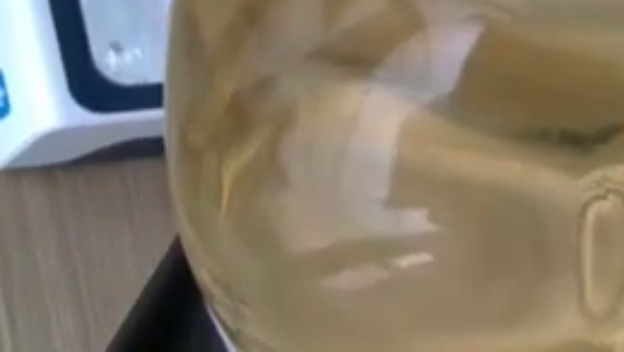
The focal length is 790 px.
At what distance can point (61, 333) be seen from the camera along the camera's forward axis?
0.336 m

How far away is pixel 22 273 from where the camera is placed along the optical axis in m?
0.334

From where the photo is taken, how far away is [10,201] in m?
0.339

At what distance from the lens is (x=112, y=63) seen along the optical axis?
1.023 feet

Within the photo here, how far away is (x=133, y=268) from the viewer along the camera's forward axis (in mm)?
361

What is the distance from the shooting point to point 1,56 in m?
0.316

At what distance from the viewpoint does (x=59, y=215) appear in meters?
0.348

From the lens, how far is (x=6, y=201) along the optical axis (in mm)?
338
